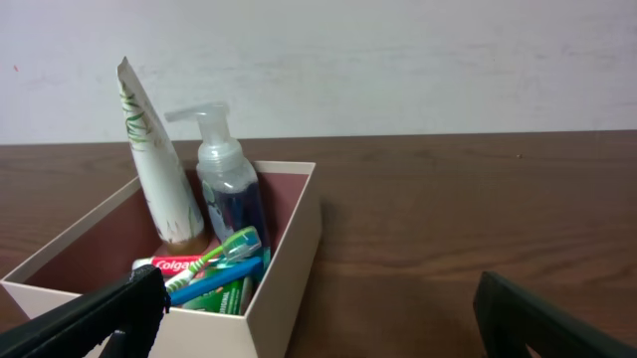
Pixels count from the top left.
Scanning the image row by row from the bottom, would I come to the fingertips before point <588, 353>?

no

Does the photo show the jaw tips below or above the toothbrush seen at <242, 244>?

below

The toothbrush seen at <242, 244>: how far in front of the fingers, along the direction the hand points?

17.7 cm

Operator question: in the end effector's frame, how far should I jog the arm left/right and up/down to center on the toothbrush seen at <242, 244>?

left by 7.0 cm, down by 11.1 cm

